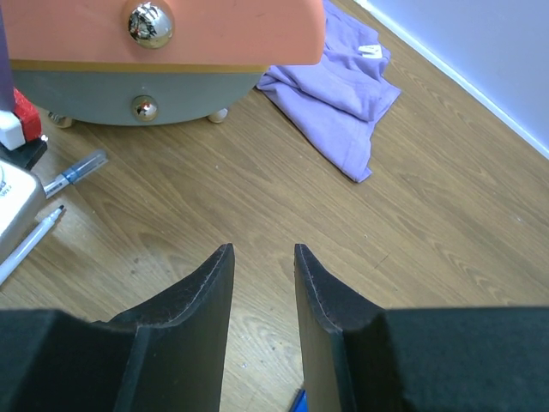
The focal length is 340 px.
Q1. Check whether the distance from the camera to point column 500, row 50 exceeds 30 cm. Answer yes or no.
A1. Yes.

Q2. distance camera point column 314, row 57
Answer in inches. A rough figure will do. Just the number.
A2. 8

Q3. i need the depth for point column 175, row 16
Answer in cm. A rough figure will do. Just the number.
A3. 16

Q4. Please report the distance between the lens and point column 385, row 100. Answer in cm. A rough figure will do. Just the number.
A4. 48

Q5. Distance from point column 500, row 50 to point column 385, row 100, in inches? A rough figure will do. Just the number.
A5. 9

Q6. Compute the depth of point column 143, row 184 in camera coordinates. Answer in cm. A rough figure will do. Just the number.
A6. 34

